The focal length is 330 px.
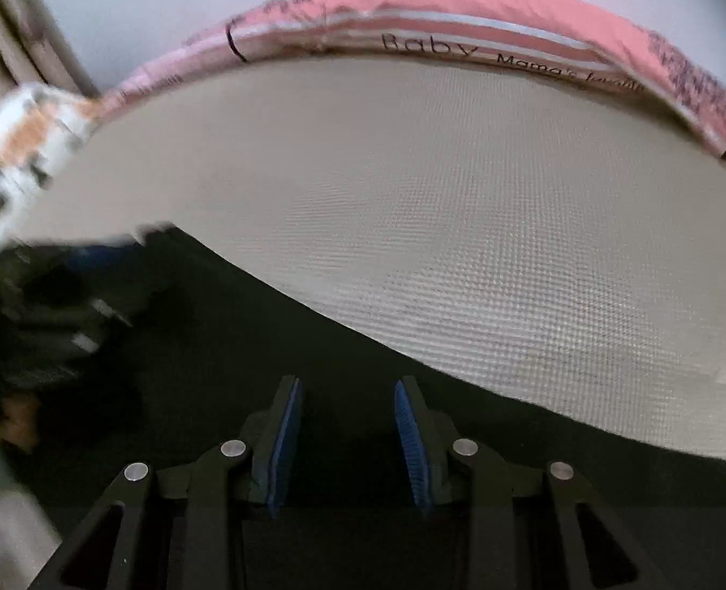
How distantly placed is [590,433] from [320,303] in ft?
0.446

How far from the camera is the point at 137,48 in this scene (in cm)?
49.3

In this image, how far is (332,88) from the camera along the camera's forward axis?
25.6 cm

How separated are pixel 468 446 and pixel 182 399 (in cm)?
11.3

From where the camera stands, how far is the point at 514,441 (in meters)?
0.106

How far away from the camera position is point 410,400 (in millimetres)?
95

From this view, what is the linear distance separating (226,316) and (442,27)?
0.295m

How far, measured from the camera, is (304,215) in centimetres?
18.5

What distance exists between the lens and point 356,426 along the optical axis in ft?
0.371

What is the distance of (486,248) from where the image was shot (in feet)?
0.519

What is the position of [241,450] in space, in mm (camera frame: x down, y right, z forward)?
(38, -29, 69)

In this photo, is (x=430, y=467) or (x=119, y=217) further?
(x=119, y=217)

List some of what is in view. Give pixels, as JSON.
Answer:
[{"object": "floral pillow", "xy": [31, 129]}]

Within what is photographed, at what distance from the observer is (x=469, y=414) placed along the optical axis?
4.48 inches

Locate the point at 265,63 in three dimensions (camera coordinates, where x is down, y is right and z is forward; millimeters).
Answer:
(-282, -114, 316)

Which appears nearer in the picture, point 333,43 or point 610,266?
point 610,266

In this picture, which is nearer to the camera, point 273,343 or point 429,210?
point 273,343

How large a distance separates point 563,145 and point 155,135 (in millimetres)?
400
